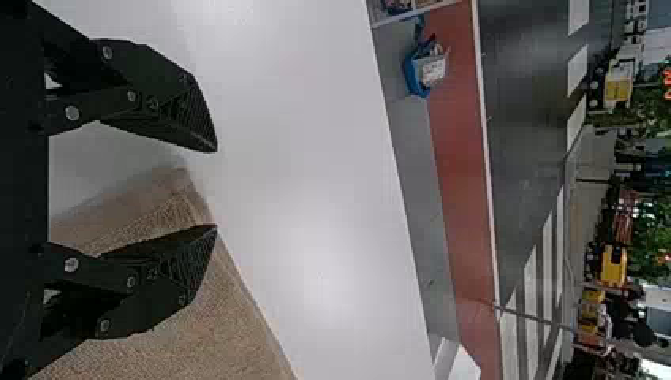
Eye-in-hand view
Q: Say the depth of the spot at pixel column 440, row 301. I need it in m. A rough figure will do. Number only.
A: 2.4
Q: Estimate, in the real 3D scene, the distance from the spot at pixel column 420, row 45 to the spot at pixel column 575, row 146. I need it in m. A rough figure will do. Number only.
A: 5.7
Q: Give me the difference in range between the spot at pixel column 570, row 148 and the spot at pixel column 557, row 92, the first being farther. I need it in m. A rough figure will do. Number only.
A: 1.1
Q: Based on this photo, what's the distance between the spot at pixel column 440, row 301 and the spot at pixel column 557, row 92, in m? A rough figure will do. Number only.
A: 4.0
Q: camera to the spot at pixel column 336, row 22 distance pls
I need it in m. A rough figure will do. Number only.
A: 0.3
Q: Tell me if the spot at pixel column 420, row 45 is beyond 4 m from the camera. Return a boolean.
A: False
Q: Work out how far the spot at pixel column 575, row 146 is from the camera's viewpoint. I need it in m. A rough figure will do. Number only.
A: 6.0
